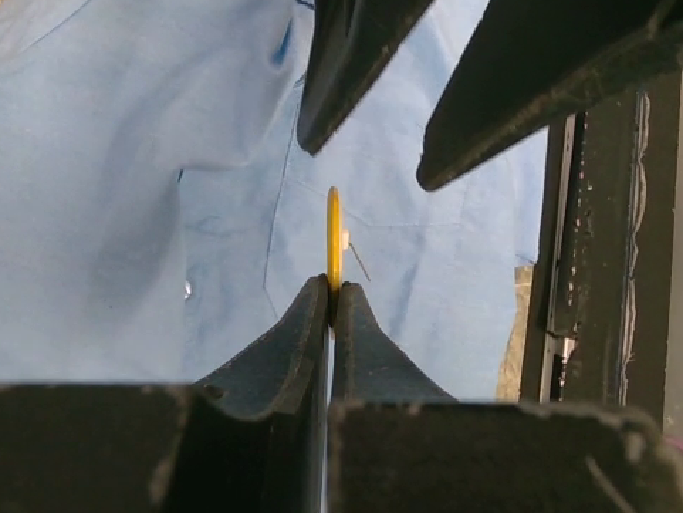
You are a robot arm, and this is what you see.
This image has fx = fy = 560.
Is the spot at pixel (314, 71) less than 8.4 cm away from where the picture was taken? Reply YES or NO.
NO
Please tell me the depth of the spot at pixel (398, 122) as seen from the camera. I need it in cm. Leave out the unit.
33.5
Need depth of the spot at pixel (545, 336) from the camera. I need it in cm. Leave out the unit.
42.7
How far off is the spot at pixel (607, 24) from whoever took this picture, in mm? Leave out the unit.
99
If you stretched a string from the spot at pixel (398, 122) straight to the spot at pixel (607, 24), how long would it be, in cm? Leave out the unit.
24.0
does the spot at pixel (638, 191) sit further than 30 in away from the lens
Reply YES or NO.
NO
